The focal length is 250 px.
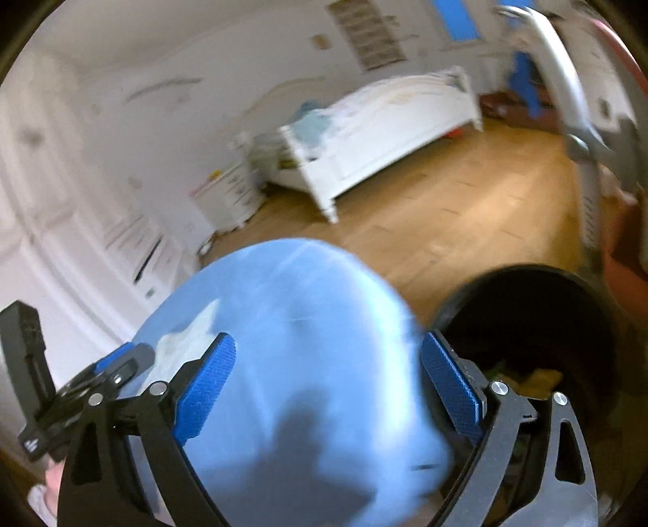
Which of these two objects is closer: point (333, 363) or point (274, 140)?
point (333, 363)

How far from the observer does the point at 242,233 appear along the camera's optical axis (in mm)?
2432

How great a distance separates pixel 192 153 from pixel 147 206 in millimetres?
1178

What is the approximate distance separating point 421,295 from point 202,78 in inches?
141.81

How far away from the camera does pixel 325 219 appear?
1.764 m

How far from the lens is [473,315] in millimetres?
326

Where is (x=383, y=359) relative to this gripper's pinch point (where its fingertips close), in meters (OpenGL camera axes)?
(0.041, -0.029, -0.042)

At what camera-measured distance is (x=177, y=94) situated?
85.15 inches

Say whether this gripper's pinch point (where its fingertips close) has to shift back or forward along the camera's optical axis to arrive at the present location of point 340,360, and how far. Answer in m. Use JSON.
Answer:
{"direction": "forward", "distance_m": 0.060}

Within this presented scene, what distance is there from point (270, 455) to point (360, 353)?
0.110 metres

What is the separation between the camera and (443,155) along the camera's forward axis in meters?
1.767

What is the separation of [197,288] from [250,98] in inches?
132.55

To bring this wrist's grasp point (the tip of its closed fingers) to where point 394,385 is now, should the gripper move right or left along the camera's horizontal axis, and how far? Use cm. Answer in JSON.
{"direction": "right", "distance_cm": 4.7}

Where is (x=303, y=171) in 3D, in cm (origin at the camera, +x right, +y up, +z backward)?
(-13.2, 59.0, -142.9)

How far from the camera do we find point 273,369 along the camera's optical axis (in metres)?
0.221

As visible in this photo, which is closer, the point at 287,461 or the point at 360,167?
the point at 287,461

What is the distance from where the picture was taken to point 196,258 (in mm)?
2323

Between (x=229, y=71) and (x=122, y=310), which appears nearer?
(x=122, y=310)

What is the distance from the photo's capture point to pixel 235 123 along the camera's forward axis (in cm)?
277.2

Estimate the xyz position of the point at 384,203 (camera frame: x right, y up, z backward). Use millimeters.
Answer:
(382, 436, -1575)

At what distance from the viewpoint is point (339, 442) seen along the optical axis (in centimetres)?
14.0

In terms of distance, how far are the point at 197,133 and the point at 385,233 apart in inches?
106.02

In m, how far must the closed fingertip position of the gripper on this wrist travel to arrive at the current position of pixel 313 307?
0.123

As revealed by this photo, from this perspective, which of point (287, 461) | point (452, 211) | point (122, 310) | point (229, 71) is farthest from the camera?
point (229, 71)

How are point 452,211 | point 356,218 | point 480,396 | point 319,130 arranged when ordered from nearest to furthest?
point 480,396, point 452,211, point 319,130, point 356,218

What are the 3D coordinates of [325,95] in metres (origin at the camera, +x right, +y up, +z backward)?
(-0.008, 2.541, -3.039)

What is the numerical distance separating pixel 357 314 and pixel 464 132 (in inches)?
105.20
